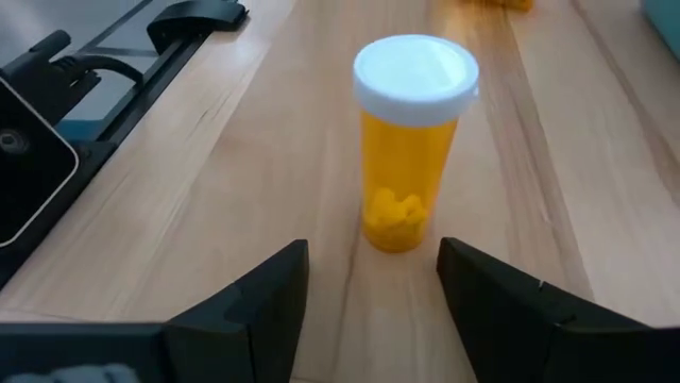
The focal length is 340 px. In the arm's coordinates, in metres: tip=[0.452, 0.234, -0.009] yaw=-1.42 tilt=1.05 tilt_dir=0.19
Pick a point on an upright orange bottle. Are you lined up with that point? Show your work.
Upright orange bottle: at (412, 144)
Spot straight below the gripper: (374, 251)
Gap right in the picture ≈ 0.006 m
Gap up in the picture ≈ -0.004 m
Picture right, in the arm's axes = (cos(yaw), sin(yaw)) = (cos(-1.42), sin(-1.42)) = (0.150, -0.989)
Picture up, in the arm's axes = (-sin(yaw), cos(yaw)) = (0.989, 0.150)
Move = gap right * picture right + gap up * picture up = 0.006 * (0.150, -0.989) + (-0.004) * (0.989, 0.150) = (-0.003, -0.007) m
Goal = tip + move = (0.452, 0.234) + (-0.003, -0.007) = (0.449, 0.227) m
Distance to move = sqrt((-0.003)^2 + (-0.007)^2) = 0.008 m
Lined up (within 0.02 m)? 0.008 < 0.02, so yes
